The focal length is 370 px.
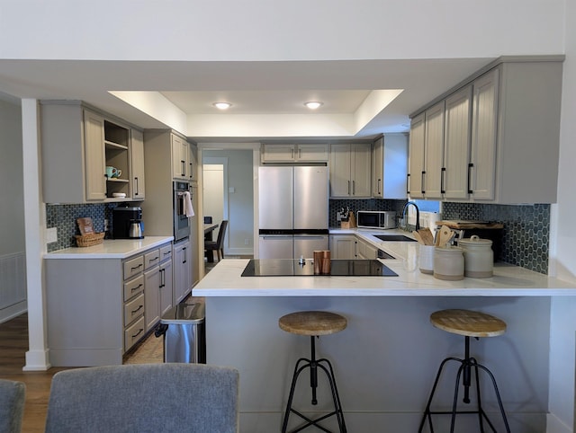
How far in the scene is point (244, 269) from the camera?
2352mm

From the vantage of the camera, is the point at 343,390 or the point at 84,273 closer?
the point at 343,390

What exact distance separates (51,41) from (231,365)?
207 centimetres

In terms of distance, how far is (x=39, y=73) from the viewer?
2248mm

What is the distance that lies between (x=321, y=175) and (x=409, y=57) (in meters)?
2.76

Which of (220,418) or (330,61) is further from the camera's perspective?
(330,61)

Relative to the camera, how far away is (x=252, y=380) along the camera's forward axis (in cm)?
214

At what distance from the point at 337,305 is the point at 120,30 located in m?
1.96

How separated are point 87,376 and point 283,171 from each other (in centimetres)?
386

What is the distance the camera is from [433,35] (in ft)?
6.53

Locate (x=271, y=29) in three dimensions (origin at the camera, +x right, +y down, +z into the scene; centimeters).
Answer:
(-9, -103, 200)

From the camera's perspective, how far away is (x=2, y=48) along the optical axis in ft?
6.54

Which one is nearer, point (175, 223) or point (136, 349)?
point (136, 349)

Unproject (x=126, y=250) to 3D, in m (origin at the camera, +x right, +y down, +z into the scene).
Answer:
(-1.40, 0.29, 3.16)

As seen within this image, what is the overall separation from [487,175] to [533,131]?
1.05 feet

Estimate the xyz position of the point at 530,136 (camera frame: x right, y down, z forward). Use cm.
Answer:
(134, -44, 202)

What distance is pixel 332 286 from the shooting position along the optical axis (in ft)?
6.35

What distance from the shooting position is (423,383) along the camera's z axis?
2.15 metres

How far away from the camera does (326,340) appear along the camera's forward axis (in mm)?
2156

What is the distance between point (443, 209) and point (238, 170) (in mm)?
5131

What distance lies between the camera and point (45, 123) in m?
2.92

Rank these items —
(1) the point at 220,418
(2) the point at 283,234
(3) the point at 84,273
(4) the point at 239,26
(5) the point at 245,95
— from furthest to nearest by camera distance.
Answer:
1. (2) the point at 283,234
2. (5) the point at 245,95
3. (3) the point at 84,273
4. (4) the point at 239,26
5. (1) the point at 220,418

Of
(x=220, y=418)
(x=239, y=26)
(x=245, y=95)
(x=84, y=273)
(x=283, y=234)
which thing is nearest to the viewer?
(x=220, y=418)
